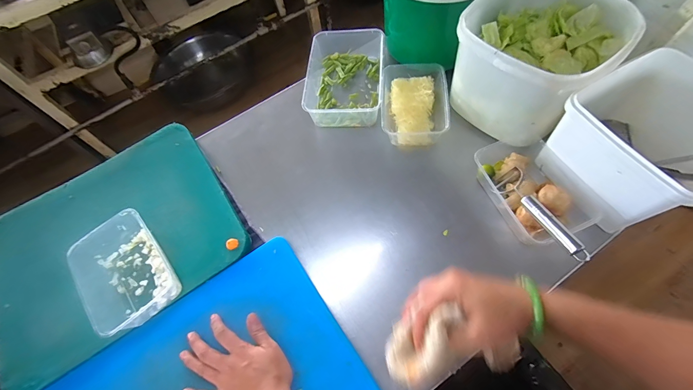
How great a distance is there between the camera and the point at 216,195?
0.56 m

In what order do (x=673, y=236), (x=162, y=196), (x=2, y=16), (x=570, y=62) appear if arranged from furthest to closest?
1. (x=673, y=236)
2. (x=2, y=16)
3. (x=162, y=196)
4. (x=570, y=62)

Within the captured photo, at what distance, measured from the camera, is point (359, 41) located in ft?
2.32

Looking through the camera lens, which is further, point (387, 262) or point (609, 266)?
point (609, 266)

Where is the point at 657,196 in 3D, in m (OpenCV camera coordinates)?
(0.375, 0.002, 0.383)

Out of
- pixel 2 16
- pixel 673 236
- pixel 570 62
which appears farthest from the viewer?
pixel 673 236

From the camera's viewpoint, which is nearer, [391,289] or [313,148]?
[391,289]

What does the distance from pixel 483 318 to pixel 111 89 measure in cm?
265.9

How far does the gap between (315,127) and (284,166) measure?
101 mm

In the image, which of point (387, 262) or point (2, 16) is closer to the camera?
point (387, 262)

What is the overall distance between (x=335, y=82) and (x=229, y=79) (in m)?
1.57

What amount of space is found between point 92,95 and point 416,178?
232.7 centimetres

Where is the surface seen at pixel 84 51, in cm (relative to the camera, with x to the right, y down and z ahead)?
(-106.1, -58.1, 128.7)

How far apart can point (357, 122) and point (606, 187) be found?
412 millimetres

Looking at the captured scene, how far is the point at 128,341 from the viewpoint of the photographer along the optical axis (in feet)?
1.56

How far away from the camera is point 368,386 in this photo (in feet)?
1.36

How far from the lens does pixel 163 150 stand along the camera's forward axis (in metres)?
0.63

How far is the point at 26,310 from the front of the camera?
501 mm

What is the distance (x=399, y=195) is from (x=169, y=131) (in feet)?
1.57

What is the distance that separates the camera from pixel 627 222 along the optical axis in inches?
17.56

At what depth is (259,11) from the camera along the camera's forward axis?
6.122ft

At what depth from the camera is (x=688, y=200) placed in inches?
13.98

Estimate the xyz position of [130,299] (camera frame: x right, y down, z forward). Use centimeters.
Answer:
(-33.5, 16.3, 49.3)
